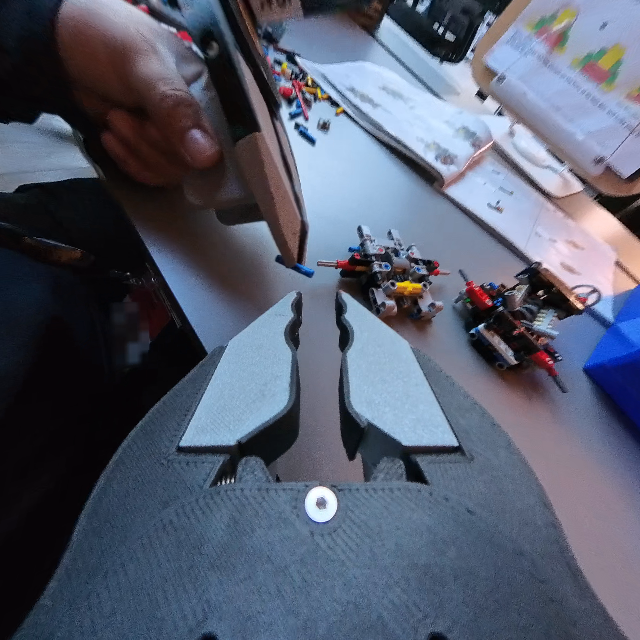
Identify whichever of pixel (x=242, y=621) and the grey brick assembly at (x=398, y=273) lies farther from the camera.
Answer:
the grey brick assembly at (x=398, y=273)
Identify whichever of pixel (x=362, y=596) and pixel (x=428, y=36) lies farther from the camera.
Answer:
pixel (x=428, y=36)
Identify whichever of pixel (x=245, y=382) and pixel (x=316, y=134) lies farther from the camera.
Answer:
pixel (x=316, y=134)
Identify whichever of pixel (x=162, y=1) and pixel (x=101, y=362) lies farther from the camera.
Answer:
pixel (x=162, y=1)
